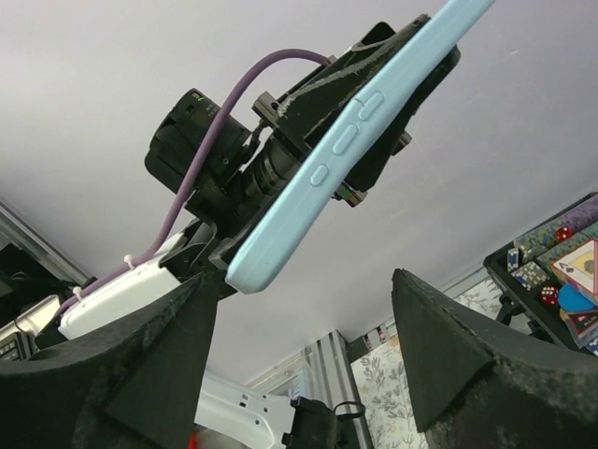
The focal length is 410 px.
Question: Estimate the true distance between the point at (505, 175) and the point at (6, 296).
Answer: Approx. 35.2 in.

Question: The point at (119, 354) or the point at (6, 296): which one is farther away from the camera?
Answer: The point at (6, 296).

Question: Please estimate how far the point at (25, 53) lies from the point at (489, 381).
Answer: Approx. 29.2 in.

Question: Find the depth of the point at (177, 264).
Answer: Approx. 13.2 in.

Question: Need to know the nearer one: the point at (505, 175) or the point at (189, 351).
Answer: The point at (189, 351).

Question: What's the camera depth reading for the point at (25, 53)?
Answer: Approx. 23.6 in.

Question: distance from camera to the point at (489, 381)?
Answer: Approx. 2.7 in.

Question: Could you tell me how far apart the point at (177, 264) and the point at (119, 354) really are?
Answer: Approx. 10.5 in.

